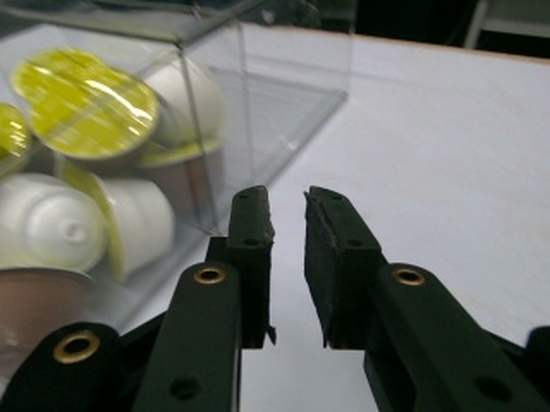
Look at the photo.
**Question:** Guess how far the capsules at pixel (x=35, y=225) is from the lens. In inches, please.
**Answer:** 5.5 in

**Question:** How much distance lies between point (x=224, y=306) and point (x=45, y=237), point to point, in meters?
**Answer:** 0.115 m

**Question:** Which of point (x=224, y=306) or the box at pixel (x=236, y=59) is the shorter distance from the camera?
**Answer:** Point (x=224, y=306)

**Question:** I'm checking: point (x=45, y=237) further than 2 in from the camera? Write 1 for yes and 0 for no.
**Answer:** 1

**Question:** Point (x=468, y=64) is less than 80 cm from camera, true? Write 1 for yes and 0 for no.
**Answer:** 1

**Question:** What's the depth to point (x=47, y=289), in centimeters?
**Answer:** 13.8 cm

